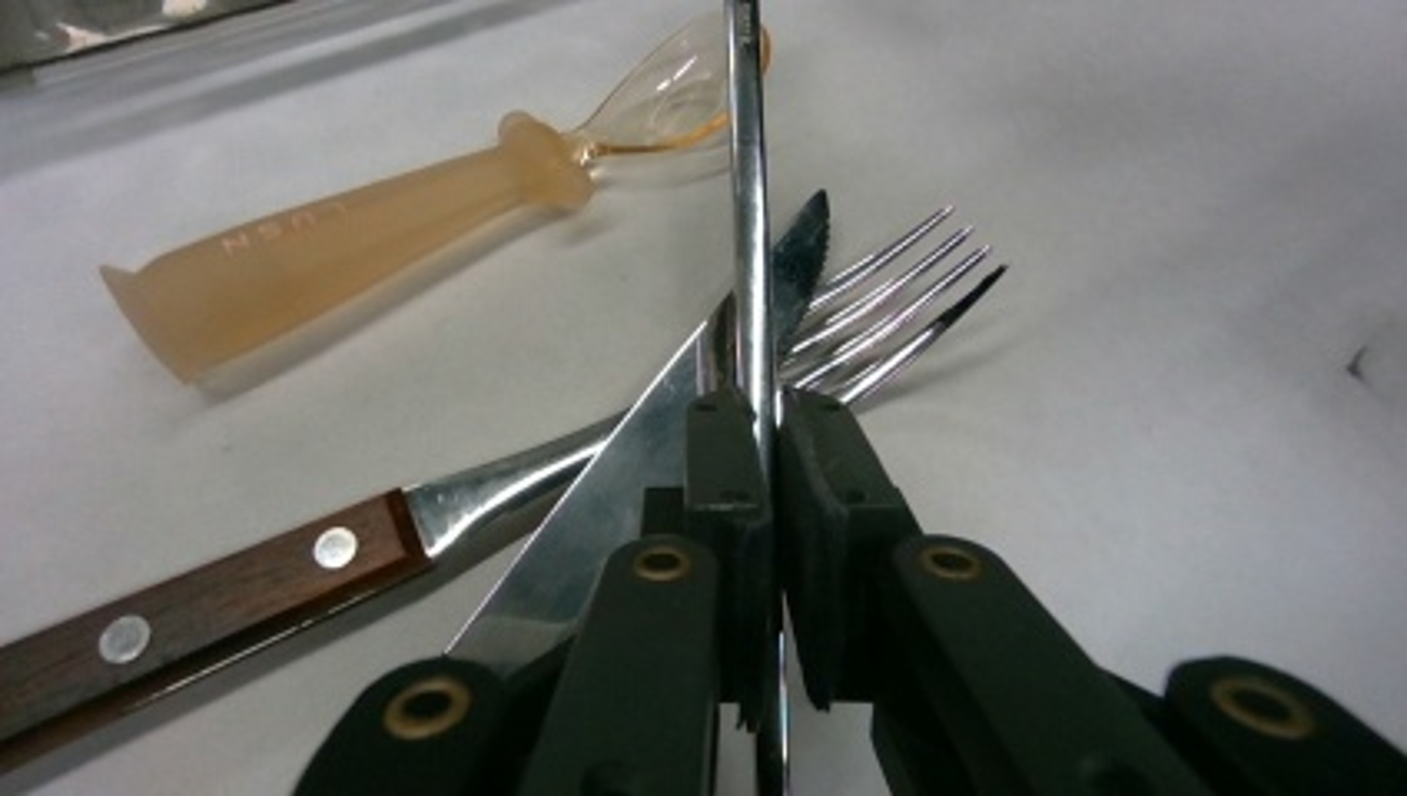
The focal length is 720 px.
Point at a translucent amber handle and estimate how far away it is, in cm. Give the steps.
Location: (220, 293)
Endpoints: (134, 328), (575, 163)
Size in pixels = √((575 - 134)² + (328 - 163)²) = 471 px
Physical size ≈ 8.2 cm
Depth = focal length × physical size / size in pixels = 720 × 8.2 / 471 = 12.5 cm
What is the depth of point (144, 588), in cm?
10.4
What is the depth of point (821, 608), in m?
0.075
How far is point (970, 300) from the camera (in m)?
0.146
